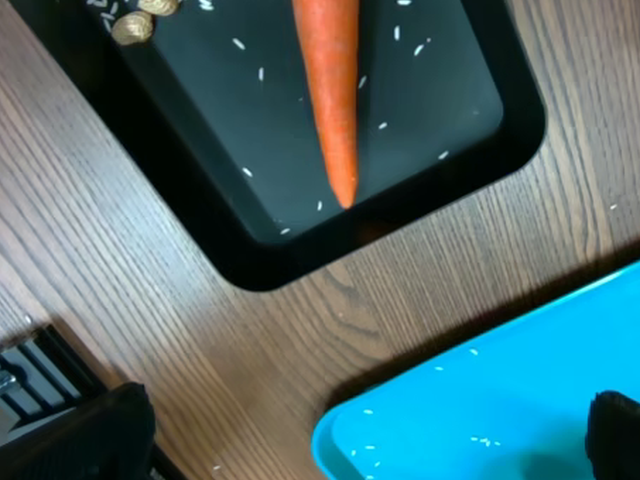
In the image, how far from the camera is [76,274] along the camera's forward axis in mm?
315

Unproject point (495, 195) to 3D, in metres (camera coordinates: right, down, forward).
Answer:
(0.104, -0.026, 0.263)

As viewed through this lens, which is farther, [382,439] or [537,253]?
[382,439]

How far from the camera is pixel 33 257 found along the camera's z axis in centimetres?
31.3

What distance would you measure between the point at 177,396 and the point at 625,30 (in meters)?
0.369

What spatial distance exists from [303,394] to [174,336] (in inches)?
3.94

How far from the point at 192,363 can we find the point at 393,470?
0.178 metres

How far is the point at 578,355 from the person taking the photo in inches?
11.74

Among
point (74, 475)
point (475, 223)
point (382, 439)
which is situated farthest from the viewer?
point (382, 439)

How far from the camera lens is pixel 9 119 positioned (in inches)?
10.90

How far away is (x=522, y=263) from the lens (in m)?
0.279

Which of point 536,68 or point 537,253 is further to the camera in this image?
point 537,253

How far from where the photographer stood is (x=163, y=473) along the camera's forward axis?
0.379 m

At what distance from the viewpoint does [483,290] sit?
290 millimetres

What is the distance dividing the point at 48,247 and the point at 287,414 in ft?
0.649

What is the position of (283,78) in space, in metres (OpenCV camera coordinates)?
(-0.019, -0.085, 0.246)

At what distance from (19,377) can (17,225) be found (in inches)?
4.23

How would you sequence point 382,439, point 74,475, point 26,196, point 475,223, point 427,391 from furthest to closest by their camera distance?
point 382,439, point 427,391, point 26,196, point 475,223, point 74,475

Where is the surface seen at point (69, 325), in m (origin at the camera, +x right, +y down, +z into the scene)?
(-0.170, 0.059, 0.333)

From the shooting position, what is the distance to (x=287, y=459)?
0.370 meters

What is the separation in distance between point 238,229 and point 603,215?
0.221m

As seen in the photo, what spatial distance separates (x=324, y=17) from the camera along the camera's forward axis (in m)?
0.207
